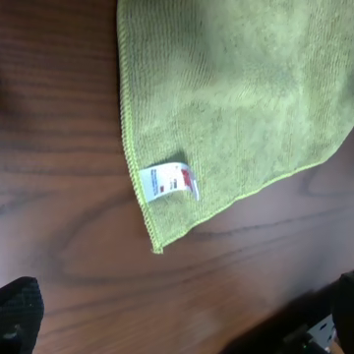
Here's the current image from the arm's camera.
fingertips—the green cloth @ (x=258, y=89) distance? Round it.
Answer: 16 centimetres
